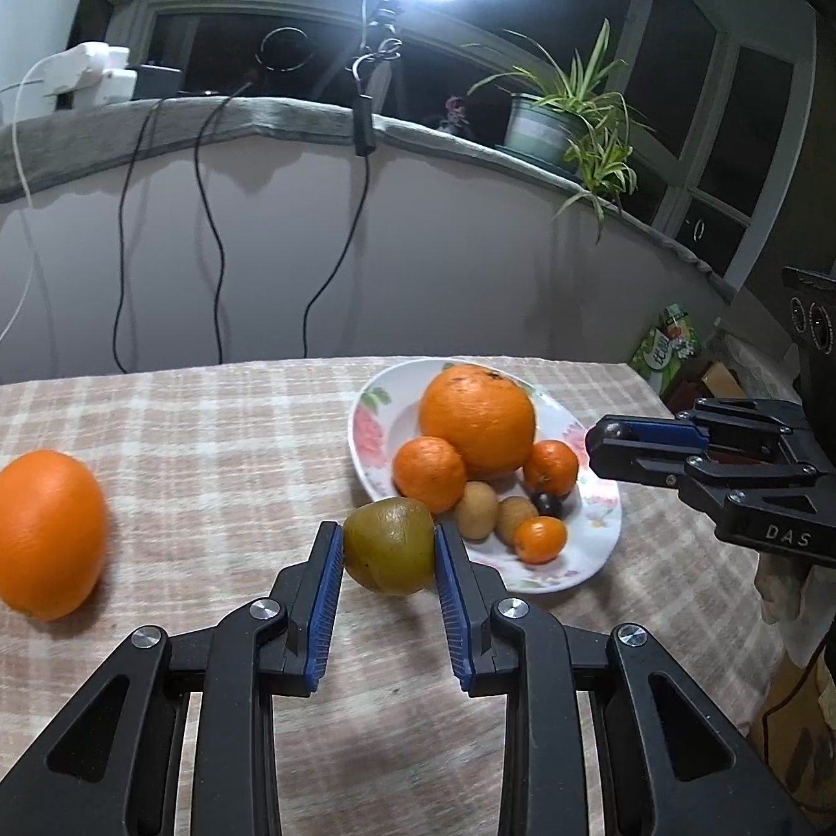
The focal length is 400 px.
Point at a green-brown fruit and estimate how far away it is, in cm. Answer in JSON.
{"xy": [387, 536], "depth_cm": 11.6}
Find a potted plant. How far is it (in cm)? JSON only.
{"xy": [545, 115], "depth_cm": 41.2}
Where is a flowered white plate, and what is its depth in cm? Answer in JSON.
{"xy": [383, 417], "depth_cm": 24.4}
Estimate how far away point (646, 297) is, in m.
0.68
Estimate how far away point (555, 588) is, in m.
0.17
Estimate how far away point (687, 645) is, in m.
0.18
